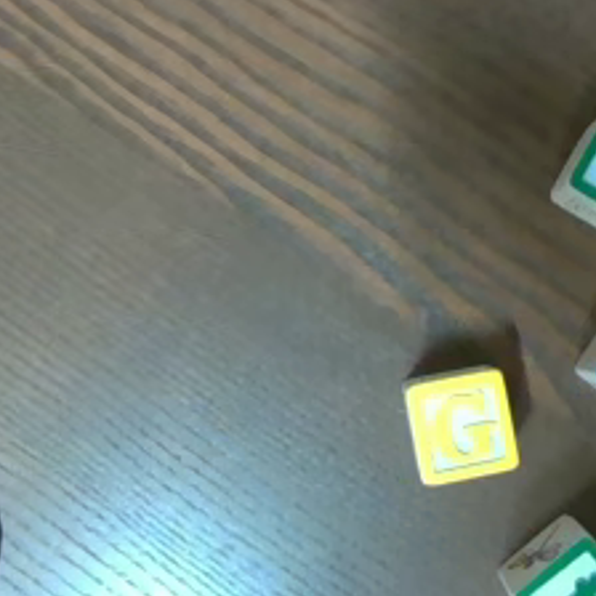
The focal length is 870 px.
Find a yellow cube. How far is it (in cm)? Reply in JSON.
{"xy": [456, 400], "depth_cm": 26.3}
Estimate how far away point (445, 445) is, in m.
0.26
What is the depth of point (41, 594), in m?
0.28
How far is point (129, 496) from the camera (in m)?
0.28
